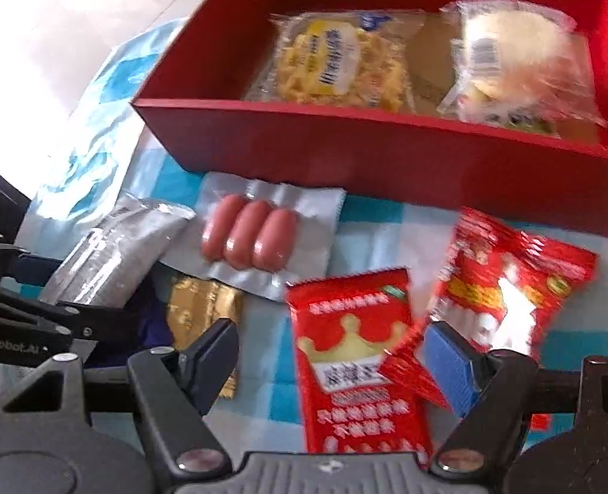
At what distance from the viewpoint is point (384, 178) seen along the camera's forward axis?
222 mm

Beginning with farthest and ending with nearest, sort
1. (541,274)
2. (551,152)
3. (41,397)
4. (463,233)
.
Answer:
1. (463,233)
2. (541,274)
3. (551,152)
4. (41,397)

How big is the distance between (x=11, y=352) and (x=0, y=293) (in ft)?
0.110

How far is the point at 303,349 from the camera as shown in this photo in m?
0.209

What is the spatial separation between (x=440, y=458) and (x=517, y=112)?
19.5cm

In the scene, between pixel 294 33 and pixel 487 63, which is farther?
pixel 294 33

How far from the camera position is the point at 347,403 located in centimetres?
19.3

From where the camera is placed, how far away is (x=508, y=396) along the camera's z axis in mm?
73

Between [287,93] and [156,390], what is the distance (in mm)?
208

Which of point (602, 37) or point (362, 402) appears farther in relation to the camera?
point (602, 37)

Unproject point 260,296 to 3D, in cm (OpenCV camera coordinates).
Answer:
(-2.4, 2.7, 23.8)

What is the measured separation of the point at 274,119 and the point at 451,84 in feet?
0.434

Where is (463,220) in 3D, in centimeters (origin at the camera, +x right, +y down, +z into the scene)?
(7.9, -1.3, 20.8)

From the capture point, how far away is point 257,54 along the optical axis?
31.9 centimetres

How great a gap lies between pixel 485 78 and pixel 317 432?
18.8cm

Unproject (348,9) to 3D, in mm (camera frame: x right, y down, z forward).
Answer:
(35, -193, 323)

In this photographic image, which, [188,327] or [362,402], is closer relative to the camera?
[362,402]

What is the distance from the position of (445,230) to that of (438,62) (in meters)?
0.129

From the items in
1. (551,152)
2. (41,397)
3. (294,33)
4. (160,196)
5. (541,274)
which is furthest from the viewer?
(160,196)

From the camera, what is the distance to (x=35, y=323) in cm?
16.2

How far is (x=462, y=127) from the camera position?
17.0 centimetres

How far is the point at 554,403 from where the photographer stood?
79mm

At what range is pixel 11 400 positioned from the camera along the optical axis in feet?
0.217
